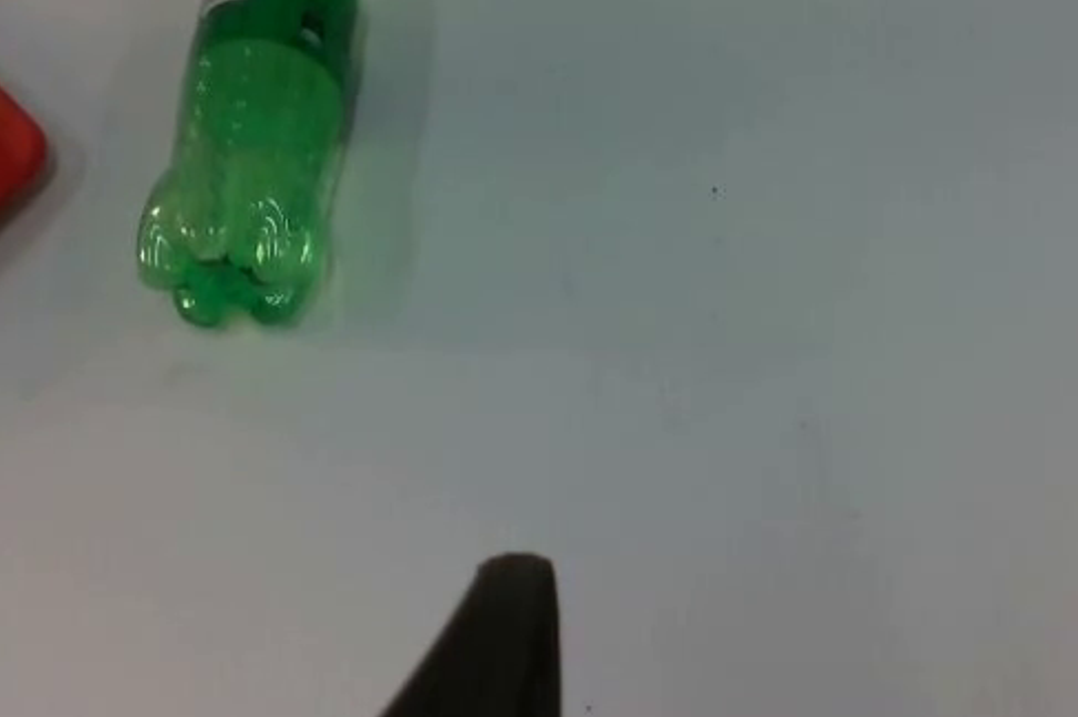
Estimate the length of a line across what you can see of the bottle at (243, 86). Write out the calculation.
Real size ≈ 6.1 cm
Opposite edges: (186, 74), (348, 110)
Size in pixels = √((348 − 186)² + (110 − 74)²) = 166 px
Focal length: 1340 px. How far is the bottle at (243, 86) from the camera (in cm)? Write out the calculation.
Distance = focal length × real size ÷ size in pixels = 1340 × 6.1 ÷ 166 = 49.2 cm
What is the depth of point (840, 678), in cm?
40.6
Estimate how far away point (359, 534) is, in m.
0.441
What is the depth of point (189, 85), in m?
0.511
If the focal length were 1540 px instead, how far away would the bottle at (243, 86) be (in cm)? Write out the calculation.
Distance = focal length × real size ÷ size in pixels = 1540 × 6.1 ÷ 166 = 56.6 cm
